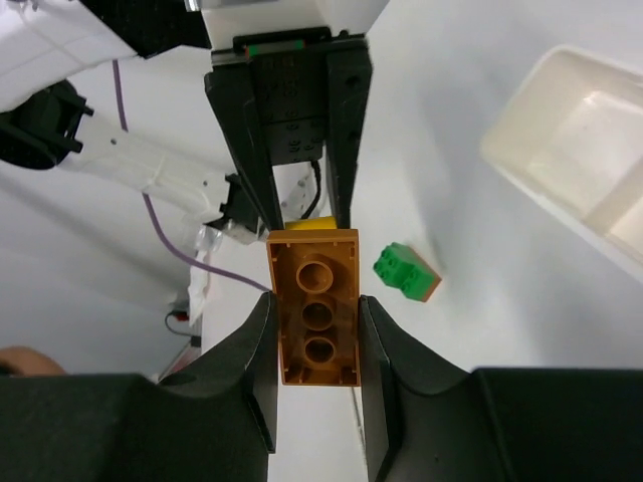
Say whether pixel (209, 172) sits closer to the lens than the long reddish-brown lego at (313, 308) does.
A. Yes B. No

B

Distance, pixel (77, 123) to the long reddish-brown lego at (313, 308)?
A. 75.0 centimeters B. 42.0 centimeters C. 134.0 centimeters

B

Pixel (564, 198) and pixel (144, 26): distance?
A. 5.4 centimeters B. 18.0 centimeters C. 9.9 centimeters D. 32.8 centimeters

D

